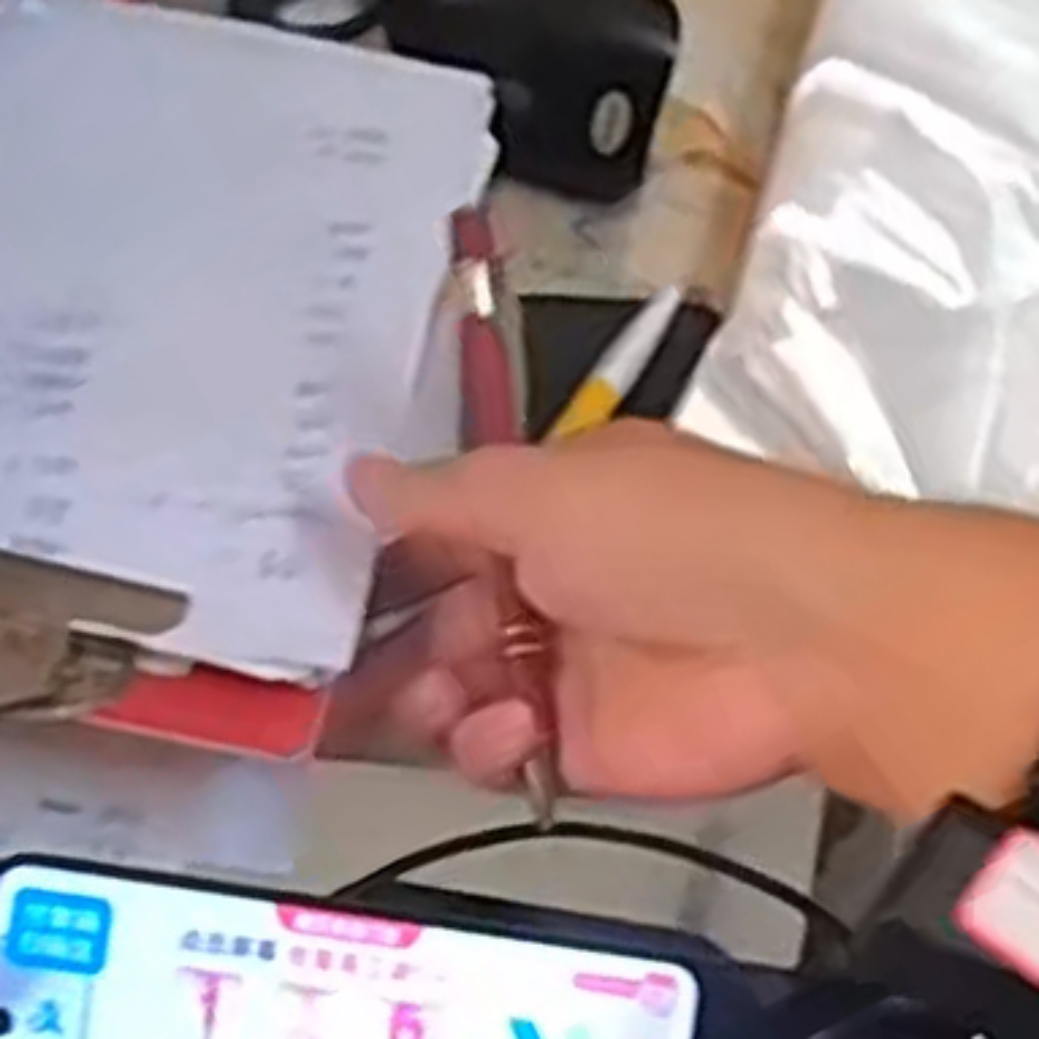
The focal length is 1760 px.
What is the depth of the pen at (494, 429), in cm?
40.7
